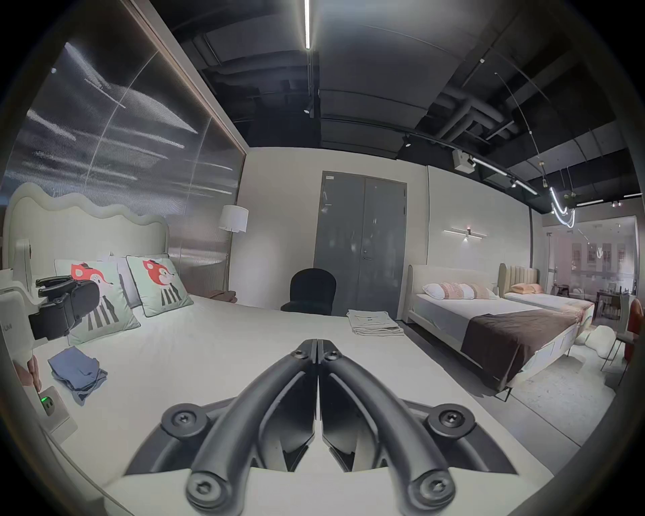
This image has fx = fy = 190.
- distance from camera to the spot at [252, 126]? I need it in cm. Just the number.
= 285.2
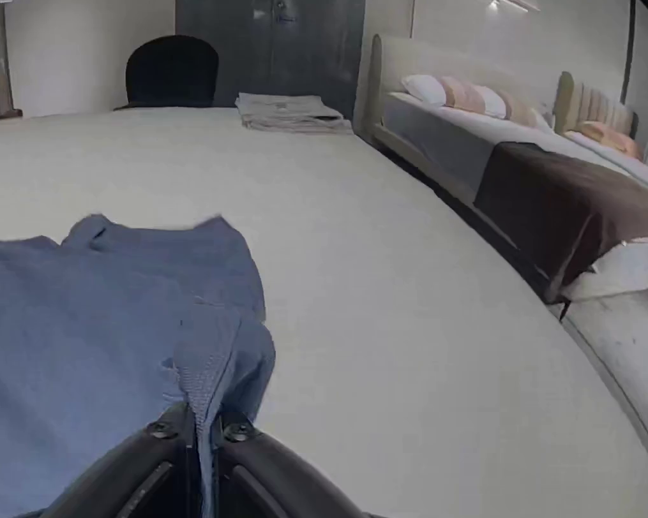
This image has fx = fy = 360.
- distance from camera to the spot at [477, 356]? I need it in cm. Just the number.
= 33.7
